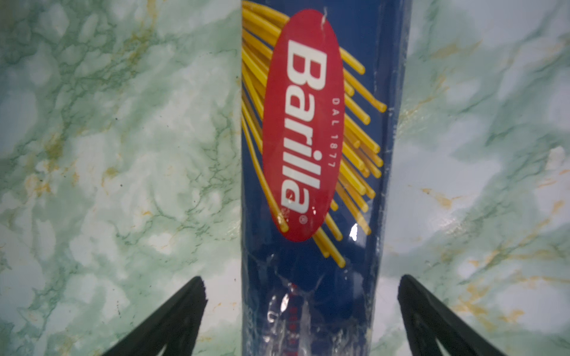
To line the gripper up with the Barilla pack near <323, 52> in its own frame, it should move 1.0 centimetres to the right and 9.3 centimetres up.
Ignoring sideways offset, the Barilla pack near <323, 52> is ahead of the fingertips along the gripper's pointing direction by 2.4 centimetres.
